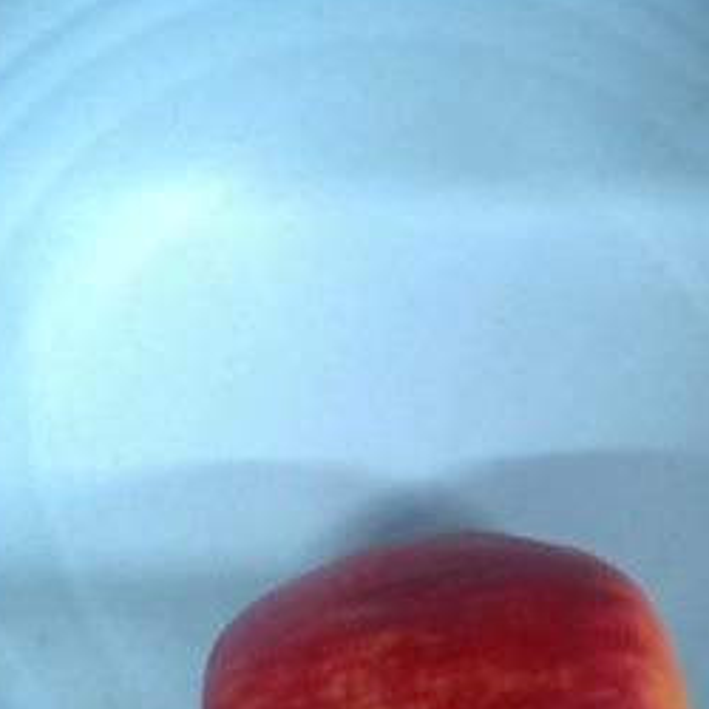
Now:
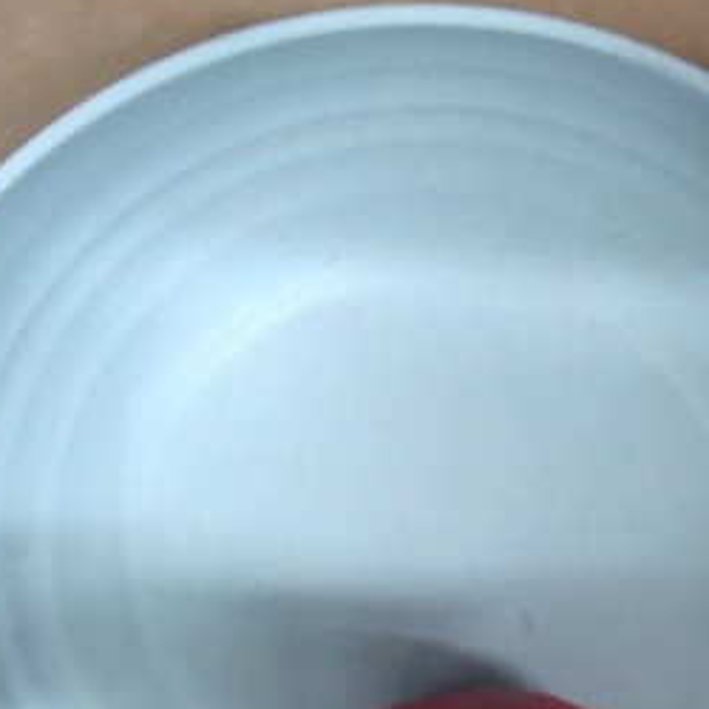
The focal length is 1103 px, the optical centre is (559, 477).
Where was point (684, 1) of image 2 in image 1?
out of view
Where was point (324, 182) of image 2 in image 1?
[221, 39]
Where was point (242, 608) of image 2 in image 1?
[183, 549]
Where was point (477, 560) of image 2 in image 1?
[446, 478]
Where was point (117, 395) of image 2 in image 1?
[7, 314]
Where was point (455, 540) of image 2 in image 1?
[418, 457]
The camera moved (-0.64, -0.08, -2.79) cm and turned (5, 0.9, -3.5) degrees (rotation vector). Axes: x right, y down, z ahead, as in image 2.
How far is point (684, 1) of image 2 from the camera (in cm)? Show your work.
Same point in image 1: out of view, so can't triangulate
Depth by eye ≈ 18.7 cm
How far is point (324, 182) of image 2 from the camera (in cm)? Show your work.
Same point in image 1: (221, 39)
Lens distortion: small
Corrected for the turn = (221, 39) rotated by (-5, -0.9, 3.5) degrees = (237, 126)
Parallax in x = 237 - 324 = -87 px
Pixels from centre = 237 - 559 = -322 px
Depth = (focal length × move right - pixels from centre × move ahead) / parallax = (1103 × (-0.64) - (-322) × (-2.79)) / (-87) = (-705.92 - 898.38) / (-87) = -1604.3 / (-87) = 18.4 cm
